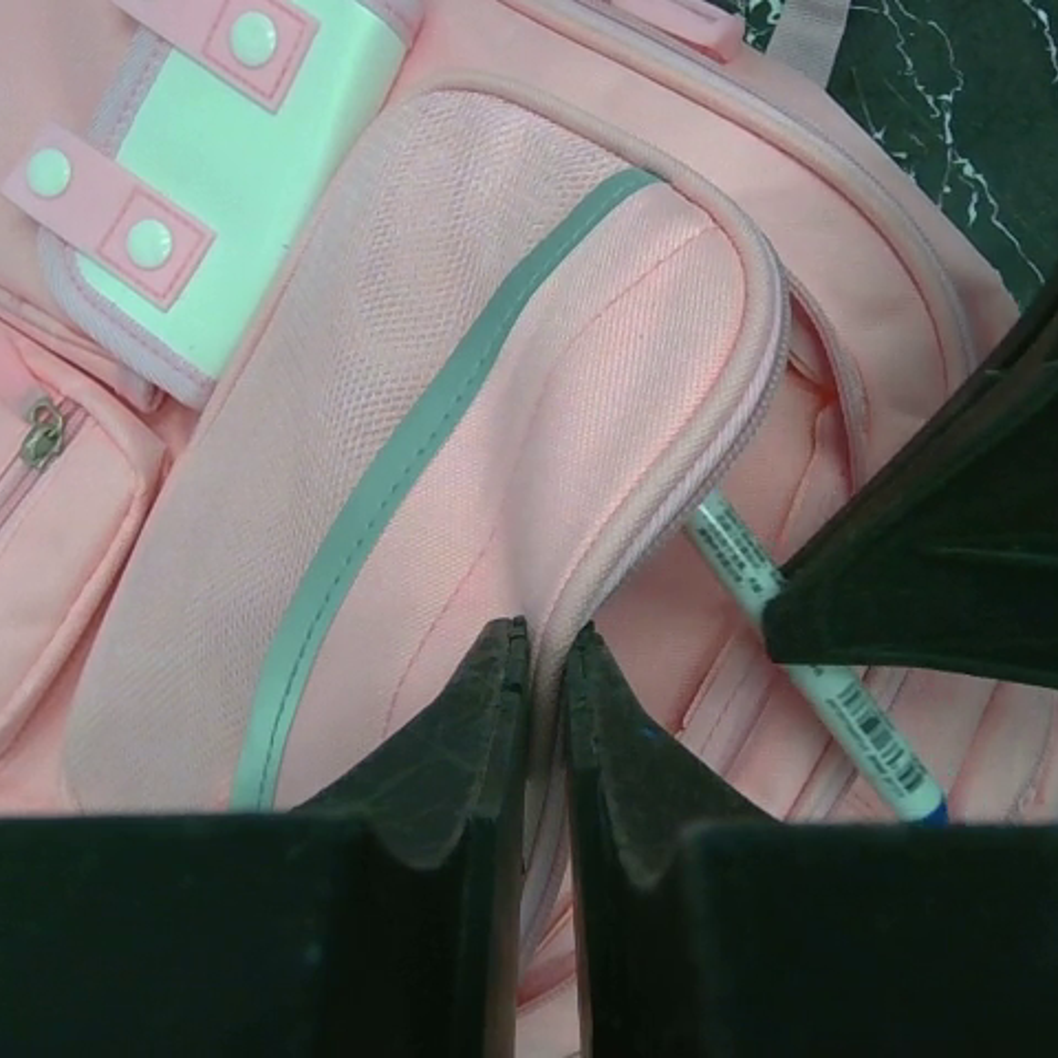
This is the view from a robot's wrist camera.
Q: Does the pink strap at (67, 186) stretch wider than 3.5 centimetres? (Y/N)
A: N.
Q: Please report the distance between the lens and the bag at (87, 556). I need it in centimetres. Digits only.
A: 24.7
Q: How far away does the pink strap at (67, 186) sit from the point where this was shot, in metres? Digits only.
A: 0.252
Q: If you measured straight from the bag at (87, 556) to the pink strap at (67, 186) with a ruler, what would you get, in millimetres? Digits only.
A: 99
